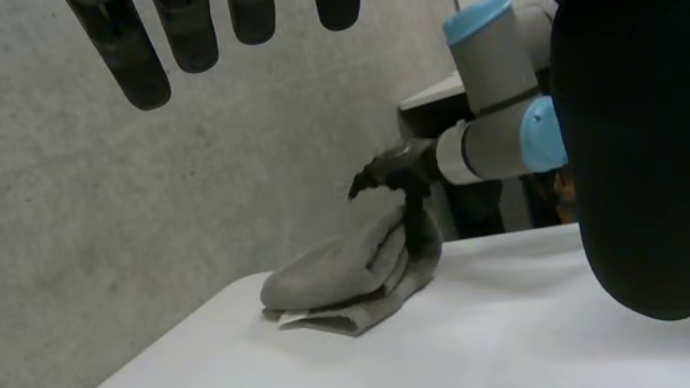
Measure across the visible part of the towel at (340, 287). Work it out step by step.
Actual size: about 23.4 cm
Opposite edges: (284, 324), (437, 227)
Size in the image = sqrt((437 - 284)^2 + (324 - 227)^2) = 181 px
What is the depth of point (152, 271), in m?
0.815
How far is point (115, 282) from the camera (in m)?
0.755
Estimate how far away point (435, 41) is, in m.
2.203
